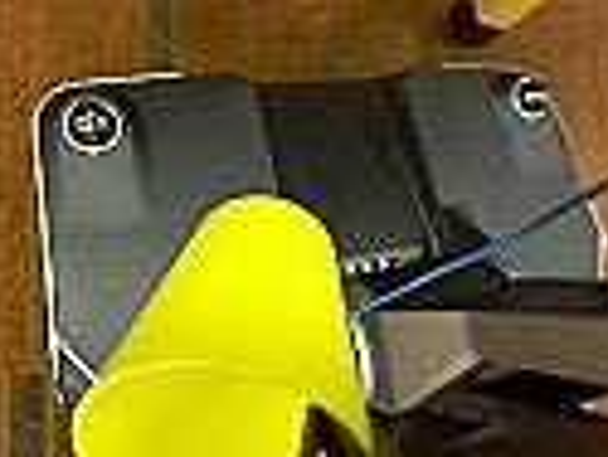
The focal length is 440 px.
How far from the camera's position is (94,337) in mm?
369

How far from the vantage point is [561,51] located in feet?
3.492

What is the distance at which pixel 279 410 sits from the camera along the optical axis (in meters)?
0.142

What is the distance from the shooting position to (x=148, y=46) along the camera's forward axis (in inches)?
27.95

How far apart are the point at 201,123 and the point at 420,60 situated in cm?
62.0

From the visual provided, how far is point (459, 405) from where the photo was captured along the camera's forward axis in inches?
11.68

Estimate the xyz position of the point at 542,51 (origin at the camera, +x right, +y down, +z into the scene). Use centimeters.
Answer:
(53.4, -40.1, 104.1)

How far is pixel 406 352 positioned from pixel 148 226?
0.254 m

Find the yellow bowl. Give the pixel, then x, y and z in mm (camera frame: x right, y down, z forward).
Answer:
(231, 328), at (-19, 25, 111)

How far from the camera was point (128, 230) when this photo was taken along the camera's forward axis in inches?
15.79

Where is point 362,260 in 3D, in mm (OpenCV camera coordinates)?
(63, 35, 491)

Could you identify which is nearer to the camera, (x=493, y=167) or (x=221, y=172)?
(x=221, y=172)

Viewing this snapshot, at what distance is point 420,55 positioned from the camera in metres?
0.916

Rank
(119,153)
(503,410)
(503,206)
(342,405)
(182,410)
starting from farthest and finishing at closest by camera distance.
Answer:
1. (503,206)
2. (119,153)
3. (503,410)
4. (182,410)
5. (342,405)

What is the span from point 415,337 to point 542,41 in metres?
1.001

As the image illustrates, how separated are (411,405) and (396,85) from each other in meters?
0.389

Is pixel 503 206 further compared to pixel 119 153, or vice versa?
pixel 503 206

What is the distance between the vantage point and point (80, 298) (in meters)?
0.374
